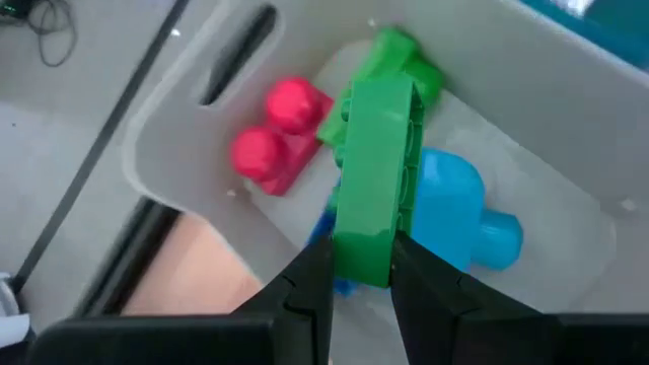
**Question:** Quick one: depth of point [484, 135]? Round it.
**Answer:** 17 centimeters

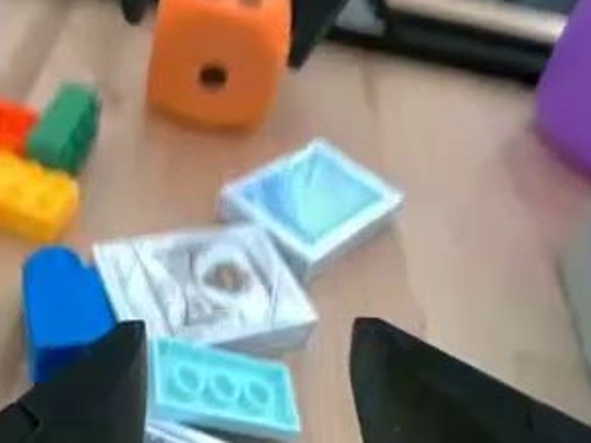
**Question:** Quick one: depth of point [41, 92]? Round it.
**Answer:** 40 centimeters

